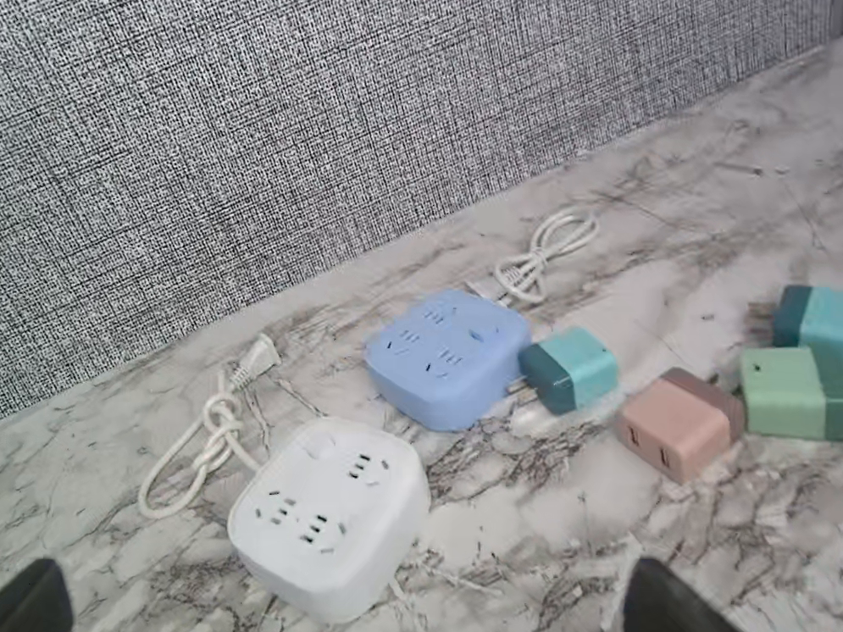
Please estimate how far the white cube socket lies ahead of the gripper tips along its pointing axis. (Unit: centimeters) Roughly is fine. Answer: 16 cm
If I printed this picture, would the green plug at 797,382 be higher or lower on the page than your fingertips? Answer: higher
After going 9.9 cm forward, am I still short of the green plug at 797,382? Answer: yes
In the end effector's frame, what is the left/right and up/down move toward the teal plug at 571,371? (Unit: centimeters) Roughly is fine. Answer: 14 cm to the right, 12 cm down
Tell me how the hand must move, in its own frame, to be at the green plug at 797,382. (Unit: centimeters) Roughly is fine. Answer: 23 cm to the right, 9 cm down, 17 cm forward
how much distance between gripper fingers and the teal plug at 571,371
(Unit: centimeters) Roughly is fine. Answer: 28 cm
